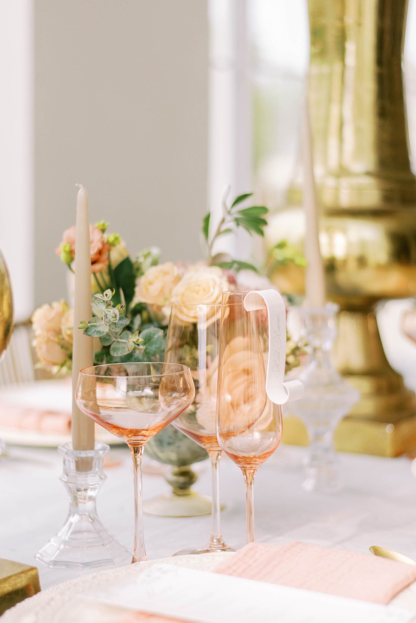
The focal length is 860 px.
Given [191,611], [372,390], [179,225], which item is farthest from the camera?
[179,225]

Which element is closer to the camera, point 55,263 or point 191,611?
point 191,611

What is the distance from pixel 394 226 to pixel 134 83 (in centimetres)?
169

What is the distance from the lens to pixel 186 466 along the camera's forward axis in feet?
3.03

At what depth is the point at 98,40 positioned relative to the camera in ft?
8.40

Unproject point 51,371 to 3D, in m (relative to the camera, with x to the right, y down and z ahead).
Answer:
(-0.18, 0.07, 0.99)

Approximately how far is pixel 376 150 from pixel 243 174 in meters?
2.31

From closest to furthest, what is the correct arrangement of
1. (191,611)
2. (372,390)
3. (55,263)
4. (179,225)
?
(191,611), (372,390), (55,263), (179,225)

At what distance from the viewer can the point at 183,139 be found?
2.97 meters

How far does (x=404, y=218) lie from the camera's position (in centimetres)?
123

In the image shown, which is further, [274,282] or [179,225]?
[179,225]

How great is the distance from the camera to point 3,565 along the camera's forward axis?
61cm

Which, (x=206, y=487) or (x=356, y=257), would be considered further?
(x=356, y=257)

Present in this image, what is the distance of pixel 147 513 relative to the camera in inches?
35.2

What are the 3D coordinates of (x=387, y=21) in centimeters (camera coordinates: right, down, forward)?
(27, -44, 131)

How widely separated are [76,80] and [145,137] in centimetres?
36

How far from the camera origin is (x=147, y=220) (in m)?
2.80

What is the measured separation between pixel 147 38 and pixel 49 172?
26.3 inches

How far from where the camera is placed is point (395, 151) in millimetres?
1296

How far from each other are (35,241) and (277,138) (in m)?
1.66

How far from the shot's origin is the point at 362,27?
1298 millimetres

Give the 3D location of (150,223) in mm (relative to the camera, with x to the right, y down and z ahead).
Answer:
(-187, -289, 2820)

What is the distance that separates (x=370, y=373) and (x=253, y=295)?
0.63 m
